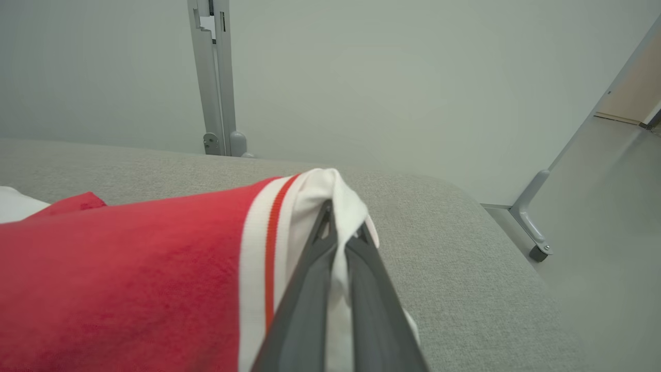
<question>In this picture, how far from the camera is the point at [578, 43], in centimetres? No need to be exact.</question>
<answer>about 57 centimetres</answer>
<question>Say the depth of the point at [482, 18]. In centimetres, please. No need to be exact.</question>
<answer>about 53 centimetres</answer>
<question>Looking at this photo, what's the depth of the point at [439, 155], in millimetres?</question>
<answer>about 745 millimetres</answer>
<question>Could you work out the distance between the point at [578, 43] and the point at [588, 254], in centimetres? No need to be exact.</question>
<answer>about 68 centimetres</answer>
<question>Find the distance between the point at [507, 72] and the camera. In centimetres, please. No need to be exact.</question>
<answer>about 61 centimetres</answer>
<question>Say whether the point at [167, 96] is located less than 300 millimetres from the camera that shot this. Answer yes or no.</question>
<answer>no</answer>
